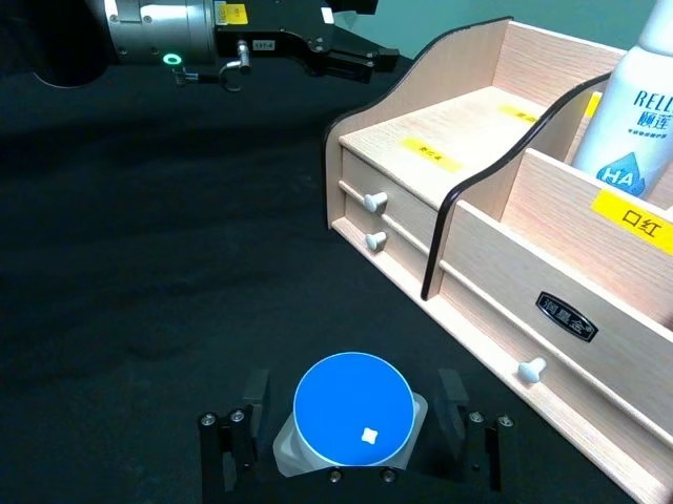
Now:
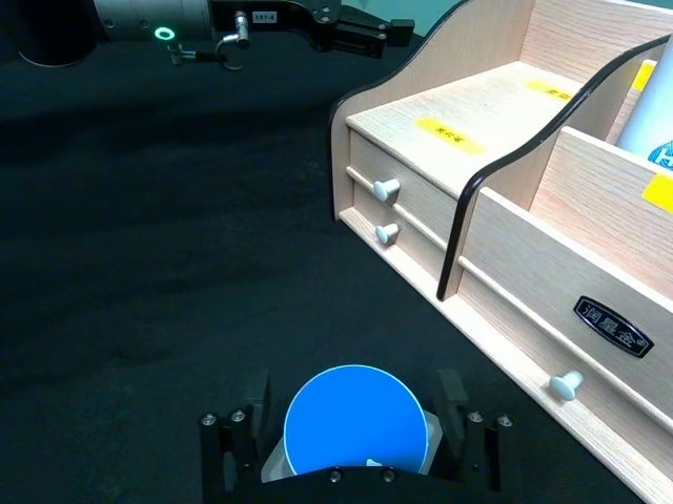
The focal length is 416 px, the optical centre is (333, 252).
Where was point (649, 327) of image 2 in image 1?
[594, 316]
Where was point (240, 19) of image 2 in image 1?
[242, 47]
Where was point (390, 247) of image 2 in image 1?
[379, 253]
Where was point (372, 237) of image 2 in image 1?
[363, 244]
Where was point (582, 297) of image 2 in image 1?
[542, 293]
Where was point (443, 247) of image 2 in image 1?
[426, 252]
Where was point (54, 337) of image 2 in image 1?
[72, 337]
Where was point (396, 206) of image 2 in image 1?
[384, 216]
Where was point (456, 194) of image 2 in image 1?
[437, 206]
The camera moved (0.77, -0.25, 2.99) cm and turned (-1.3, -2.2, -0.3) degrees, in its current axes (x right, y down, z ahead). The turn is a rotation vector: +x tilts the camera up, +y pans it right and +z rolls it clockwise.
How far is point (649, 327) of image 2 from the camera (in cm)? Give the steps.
Match in image 1: (594, 316)
Lens distortion: small
Without the rotation = (594, 316) rotated by (1.3, 2.2, 0.3) degrees = (616, 309)
Disparity in x = 616 - 649 = -33 px
Pixels from centre = 616 - 333 = 283 px
Depth = (focal length * move right - pixels from centre * move ahead) / disparity = (416 * 0.77 - 283 * 2.99) / (-33) = (320.32 - 846.17) / (-33) = -525.85 / (-33) = 15.9 cm
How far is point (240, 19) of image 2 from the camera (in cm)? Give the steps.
Match in image 1: (242, 47)
Lens distortion: small
Without the rotation = (242, 47) rotated by (1.3, 2.2, 0.3) degrees = (259, 36)
Disparity in x = 259 - 240 = 19 px
Pixels from centre = 259 - 333 = -74 px
Depth = (focal length * move right - pixels from centre * move ahead) / disparity = (416 * 0.77 - (-74) * 2.99) / 19 = (320.32 - (-221.26)) / 19 = 541.58 / 19 = 28.5 cm
